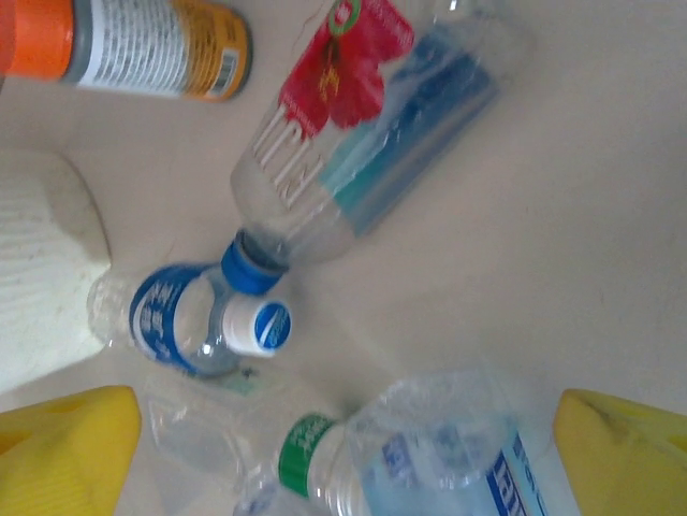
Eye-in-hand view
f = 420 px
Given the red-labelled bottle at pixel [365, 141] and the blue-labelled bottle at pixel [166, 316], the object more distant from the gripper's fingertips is the blue-labelled bottle.
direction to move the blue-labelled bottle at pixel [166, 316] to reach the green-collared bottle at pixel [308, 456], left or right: right
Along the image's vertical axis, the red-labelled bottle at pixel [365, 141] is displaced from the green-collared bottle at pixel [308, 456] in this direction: up.
